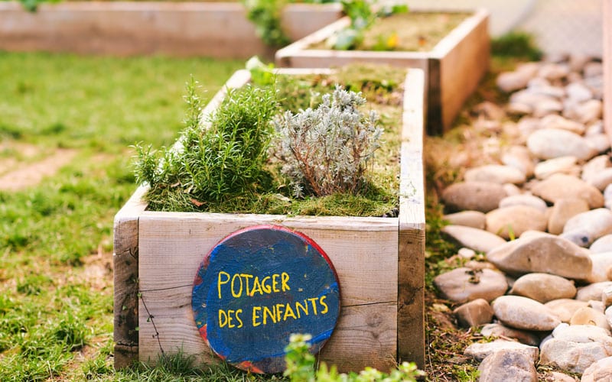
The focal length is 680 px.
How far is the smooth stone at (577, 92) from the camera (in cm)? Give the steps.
Opposite edges: (566, 92), (592, 92)
Physical span ≈ 20.2 cm
Span in the image = 592 - 566 = 26 px
Depth = focal length · physical span / span in the image = 680 · 20.2 / 26 = 528.3 cm
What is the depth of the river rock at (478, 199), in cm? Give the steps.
Opposite edges: (441, 192), (507, 196)
Physical span ≈ 35.7 cm
Span in the image = √((507 - 441)² + (196 - 192)²) = 66 px
Depth = focal length · physical span / span in the image = 680 · 35.7 / 66 = 367.8 cm
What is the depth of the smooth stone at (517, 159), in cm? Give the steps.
Opposite edges: (502, 152), (533, 169)
Physical span ≈ 21.7 cm
Span in the image = √((533 - 502)² + (169 - 152)²) = 35 px
Depth = focal length · physical span / span in the image = 680 · 21.7 / 35 = 421.6 cm
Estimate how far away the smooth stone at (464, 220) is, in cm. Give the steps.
Opposite edges: (444, 215), (485, 221)
Physical span ≈ 21.7 cm
Span in the image = √((485 - 444)² + (221 - 215)²) = 41 px
Depth = focal length · physical span / span in the image = 680 · 21.7 / 41 = 359.9 cm
